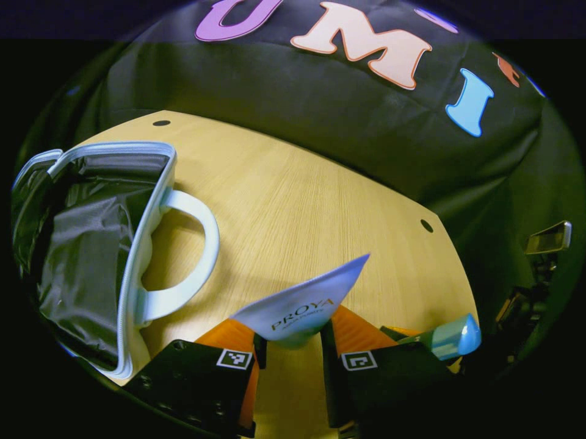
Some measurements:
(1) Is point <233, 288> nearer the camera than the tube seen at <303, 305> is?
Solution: No.
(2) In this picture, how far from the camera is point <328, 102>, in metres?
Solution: 0.423 m.
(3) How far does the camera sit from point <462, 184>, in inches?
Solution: 18.4 in.
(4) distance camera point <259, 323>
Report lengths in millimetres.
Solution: 94 mm.
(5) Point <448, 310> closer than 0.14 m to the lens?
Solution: No.
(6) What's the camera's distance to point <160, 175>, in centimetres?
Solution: 22.2 cm.
